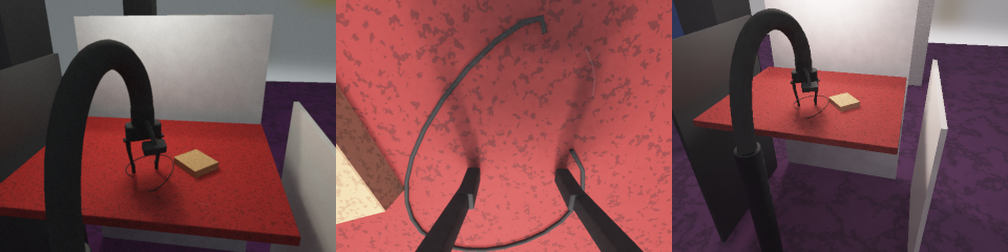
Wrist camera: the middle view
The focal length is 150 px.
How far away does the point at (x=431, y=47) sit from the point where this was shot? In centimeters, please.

10.0 cm

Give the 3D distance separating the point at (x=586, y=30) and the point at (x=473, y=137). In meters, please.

0.107 m

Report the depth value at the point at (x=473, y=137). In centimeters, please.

12.1 cm

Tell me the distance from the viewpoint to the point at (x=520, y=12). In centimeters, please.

9.4 cm

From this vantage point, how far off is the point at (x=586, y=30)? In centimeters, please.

9.7 cm

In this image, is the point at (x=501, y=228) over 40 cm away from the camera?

no

